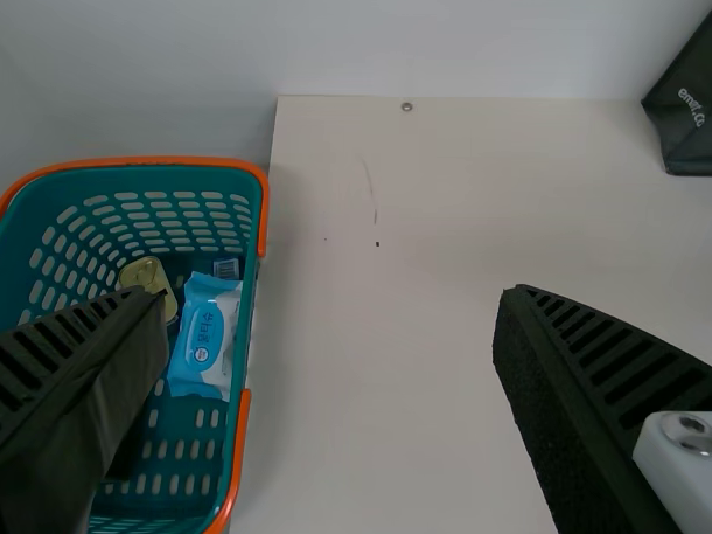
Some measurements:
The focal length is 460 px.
(1) Quick one: depth of point (347, 199)?
Solution: Maybe 0.524 m.
(2) Is point (441, 134) at less than 0.3 m from the camera?
Solution: No
(3) How far is point (5, 250) from me, looking through this camera?
Solution: Roughly 0.439 m.
(4) Which one is closer up, point (306, 66) or point (37, 195)?
Solution: The closer one is point (37, 195).
(5) Looking at this photo, what's the depth of point (413, 221)?
Solution: Maybe 0.512 m.
(6) Camera distance of point (333, 446)?
Solution: Depth: 0.410 m.
